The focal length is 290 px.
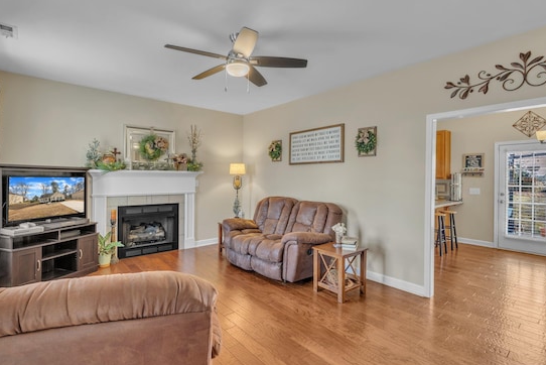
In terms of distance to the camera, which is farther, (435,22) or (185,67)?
(185,67)

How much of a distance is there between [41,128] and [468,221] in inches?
297

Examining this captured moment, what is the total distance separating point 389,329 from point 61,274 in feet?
12.6

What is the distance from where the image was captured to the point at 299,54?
3.08 meters

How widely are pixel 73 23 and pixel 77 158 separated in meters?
2.25

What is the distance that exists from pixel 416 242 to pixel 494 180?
11.5 ft

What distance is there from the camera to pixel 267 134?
550cm

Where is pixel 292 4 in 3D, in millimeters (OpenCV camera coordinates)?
(149, -1354, 2204)

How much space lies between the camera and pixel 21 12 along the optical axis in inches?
92.1

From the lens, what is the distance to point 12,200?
134 inches

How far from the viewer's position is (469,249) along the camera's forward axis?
546 cm

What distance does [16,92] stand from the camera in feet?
12.1

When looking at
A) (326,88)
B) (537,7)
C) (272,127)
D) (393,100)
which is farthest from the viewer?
(272,127)

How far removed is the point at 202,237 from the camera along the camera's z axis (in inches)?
218

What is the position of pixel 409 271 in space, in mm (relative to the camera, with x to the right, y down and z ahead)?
(1598, 1044, 3421)

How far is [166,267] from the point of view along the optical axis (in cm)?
416

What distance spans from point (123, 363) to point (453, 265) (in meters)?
4.82

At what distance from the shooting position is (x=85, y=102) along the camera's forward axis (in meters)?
4.21

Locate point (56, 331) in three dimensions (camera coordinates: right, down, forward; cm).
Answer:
(-66, 46, 89)

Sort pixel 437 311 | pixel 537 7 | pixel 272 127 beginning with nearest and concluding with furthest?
pixel 537 7 < pixel 437 311 < pixel 272 127

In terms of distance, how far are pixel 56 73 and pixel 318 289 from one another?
4.23 m

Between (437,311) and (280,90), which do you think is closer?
(437,311)

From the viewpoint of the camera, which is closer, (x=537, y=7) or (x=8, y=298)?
(x=8, y=298)
